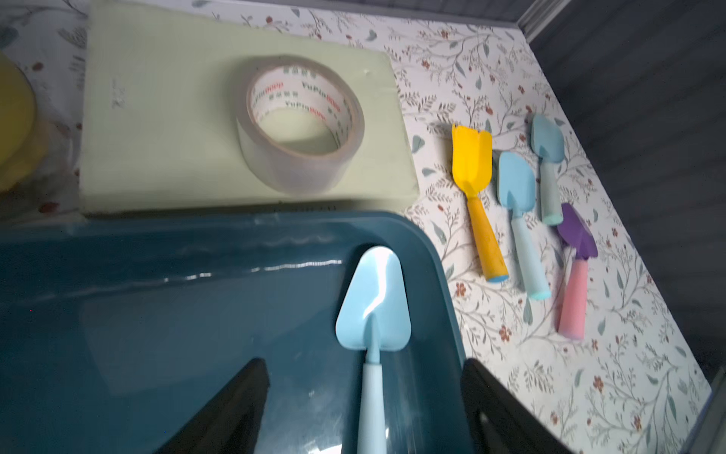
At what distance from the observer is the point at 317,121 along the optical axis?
24.9 centimetres

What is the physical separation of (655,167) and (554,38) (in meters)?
0.317

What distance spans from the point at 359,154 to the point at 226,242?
0.143m

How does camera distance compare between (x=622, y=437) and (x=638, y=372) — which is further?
(x=638, y=372)

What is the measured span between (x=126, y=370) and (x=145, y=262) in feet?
0.235

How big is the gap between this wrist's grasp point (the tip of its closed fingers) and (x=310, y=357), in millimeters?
145

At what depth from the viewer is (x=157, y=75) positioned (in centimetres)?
20.4

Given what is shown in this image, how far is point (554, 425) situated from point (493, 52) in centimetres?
55.4

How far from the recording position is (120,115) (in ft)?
0.613

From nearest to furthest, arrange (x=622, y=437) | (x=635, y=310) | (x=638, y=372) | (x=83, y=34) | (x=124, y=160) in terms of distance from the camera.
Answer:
(x=124, y=160) → (x=83, y=34) → (x=622, y=437) → (x=638, y=372) → (x=635, y=310)

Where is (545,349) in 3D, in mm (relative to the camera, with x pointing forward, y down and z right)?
(324, 148, 233)

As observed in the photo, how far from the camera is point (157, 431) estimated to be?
174mm

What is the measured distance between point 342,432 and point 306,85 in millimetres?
279

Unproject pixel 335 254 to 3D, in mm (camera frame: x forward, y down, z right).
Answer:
(249, 26, -27)

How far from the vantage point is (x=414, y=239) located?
22.0 cm

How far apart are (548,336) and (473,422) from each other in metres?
0.329

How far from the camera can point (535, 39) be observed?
58.0 cm

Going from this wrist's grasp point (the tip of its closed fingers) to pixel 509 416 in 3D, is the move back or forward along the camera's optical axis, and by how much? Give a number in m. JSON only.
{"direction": "back", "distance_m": 0.029}

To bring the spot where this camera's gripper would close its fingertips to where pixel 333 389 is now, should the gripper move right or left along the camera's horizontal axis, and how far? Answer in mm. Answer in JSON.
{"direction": "left", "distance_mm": 26}

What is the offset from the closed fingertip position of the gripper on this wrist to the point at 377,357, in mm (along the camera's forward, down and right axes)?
(136, 61, 13)

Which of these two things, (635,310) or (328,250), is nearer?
(328,250)

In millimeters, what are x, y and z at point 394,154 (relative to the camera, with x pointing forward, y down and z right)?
(271, -71, 34)

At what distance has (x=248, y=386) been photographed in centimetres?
8.1

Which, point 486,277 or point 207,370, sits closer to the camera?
point 207,370

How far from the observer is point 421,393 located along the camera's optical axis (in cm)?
23.5

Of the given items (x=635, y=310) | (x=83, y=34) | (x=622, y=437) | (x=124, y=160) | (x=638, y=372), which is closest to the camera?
(x=124, y=160)

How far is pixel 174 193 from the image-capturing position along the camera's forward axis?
18.8 centimetres
